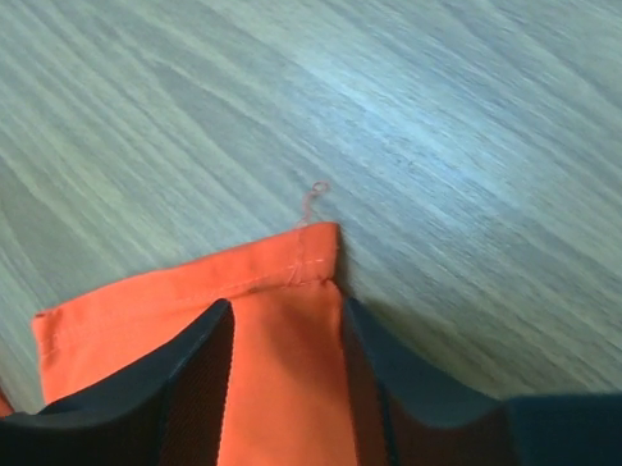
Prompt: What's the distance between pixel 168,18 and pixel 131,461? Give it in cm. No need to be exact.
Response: around 17 centimeters

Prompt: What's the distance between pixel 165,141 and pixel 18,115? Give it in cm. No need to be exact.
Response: around 10 centimeters

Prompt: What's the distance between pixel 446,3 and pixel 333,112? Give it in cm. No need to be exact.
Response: around 4 centimeters

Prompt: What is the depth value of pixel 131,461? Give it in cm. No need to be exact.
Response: around 6 centimeters

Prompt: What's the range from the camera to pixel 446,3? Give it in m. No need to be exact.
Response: around 0.14 meters

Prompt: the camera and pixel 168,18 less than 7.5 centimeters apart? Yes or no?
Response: no

